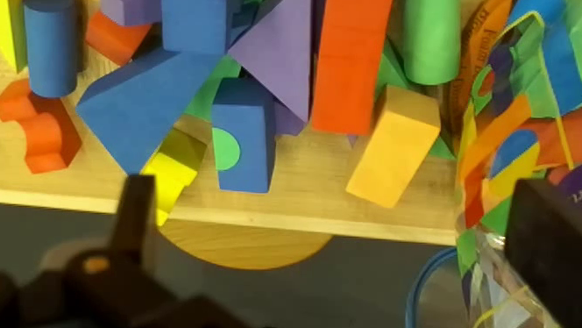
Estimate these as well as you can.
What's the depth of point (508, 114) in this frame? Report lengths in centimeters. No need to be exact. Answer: 42 centimeters
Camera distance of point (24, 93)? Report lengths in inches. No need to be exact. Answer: 20 inches
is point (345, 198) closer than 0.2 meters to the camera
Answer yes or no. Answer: No
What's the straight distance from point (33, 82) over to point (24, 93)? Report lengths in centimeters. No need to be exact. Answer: 4 centimeters
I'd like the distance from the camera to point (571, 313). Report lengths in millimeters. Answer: 141 millimeters
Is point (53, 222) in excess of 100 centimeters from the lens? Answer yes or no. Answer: Yes
